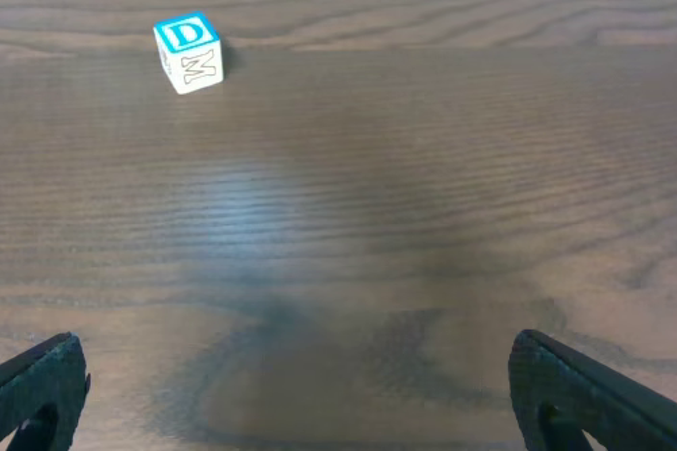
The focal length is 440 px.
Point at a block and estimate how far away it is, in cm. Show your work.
Location: (188, 39)
Endpoints: (180, 16), (200, 87)
Size in pixels = sqrt((200 - 180)^2 + (87 - 16)^2) = 74 px
Actual size: about 4.1 cm
Depth = focal length * actual size / size in pixels = 440 * 4.1 / 74 = 24.4 cm
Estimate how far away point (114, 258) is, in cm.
20.5
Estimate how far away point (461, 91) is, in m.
0.277
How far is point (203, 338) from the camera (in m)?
0.188
